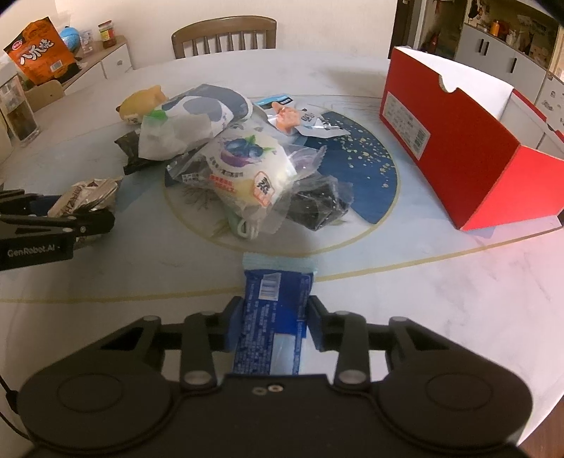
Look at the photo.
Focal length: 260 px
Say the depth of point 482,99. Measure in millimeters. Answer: 245 mm.
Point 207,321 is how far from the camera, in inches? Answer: 4 in.
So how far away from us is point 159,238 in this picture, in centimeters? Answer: 18 cm.
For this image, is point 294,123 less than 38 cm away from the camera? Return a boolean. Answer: True
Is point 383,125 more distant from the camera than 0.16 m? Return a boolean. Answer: True
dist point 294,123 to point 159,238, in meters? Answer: 0.18 m.
